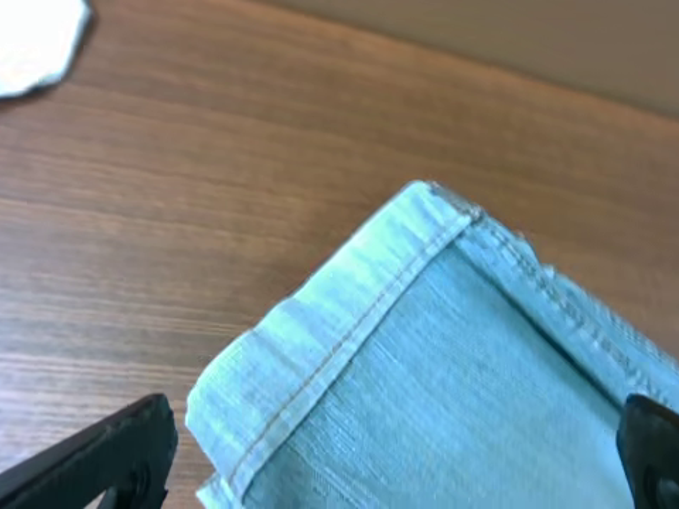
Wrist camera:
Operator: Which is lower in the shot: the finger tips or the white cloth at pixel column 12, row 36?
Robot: The finger tips
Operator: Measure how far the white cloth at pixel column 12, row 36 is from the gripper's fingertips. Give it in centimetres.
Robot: Approximately 28.6 centimetres
